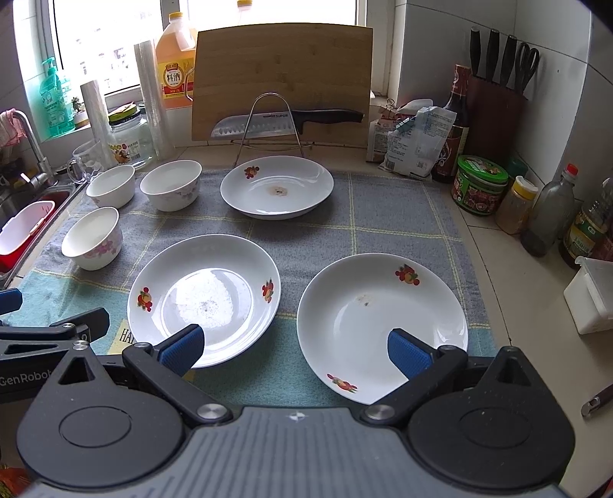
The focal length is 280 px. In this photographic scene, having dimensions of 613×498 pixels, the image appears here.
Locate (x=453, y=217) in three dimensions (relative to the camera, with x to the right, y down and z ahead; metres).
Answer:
(0.270, -0.076, 0.436)

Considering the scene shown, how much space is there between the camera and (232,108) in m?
0.49

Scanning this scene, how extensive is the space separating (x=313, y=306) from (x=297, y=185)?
256 mm

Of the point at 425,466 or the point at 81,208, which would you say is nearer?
the point at 425,466

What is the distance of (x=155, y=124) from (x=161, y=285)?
0.43 meters

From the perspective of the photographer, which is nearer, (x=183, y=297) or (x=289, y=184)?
(x=183, y=297)

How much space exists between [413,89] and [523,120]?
0.791 ft

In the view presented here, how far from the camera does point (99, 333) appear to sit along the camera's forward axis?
0.457ft

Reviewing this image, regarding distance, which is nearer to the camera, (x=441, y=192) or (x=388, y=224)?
(x=388, y=224)

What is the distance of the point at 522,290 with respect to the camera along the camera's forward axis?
12.86 inches

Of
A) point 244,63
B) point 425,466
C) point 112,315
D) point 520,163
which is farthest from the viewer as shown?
point 244,63

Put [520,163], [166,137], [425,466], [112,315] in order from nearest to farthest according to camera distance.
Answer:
[425,466], [112,315], [520,163], [166,137]

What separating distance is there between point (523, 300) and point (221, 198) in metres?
0.51

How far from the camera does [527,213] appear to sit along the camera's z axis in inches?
14.52

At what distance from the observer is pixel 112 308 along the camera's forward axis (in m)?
0.32

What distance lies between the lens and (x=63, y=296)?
1.062 ft

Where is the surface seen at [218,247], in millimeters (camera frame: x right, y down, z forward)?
(-101, -18, 357)

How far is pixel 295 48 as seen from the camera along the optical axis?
0.43m

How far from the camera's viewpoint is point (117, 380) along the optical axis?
0.247 feet

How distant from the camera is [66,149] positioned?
0.64 meters

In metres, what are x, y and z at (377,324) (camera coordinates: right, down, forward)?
(0.087, 0.068, 0.298)

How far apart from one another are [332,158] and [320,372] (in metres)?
0.46

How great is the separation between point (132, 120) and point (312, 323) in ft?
1.93
